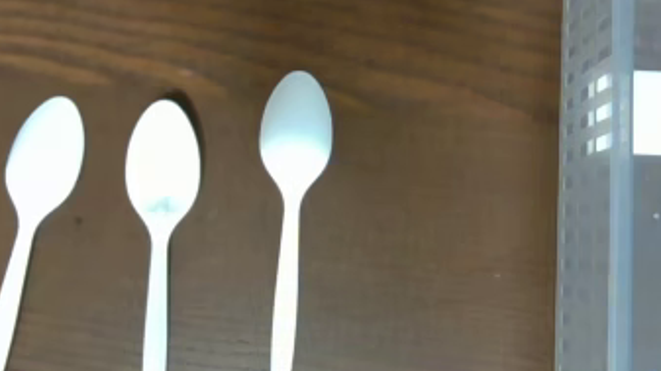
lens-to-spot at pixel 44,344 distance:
318mm
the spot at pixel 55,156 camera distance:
324mm
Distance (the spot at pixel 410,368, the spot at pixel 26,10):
275mm
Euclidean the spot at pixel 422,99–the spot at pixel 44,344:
232mm
